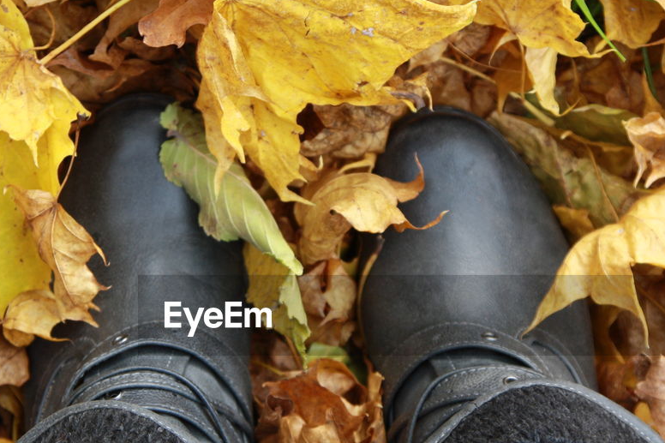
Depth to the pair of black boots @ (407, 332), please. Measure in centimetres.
Looks like 61.5 centimetres.
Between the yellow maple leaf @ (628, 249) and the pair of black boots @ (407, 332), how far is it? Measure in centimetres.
Close to 12.7 centimetres.
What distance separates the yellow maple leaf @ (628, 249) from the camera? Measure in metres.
It's roughly 0.545 metres from the lens.
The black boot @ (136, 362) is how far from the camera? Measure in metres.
Looks like 0.571 metres.
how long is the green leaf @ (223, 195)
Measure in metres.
0.125 metres.
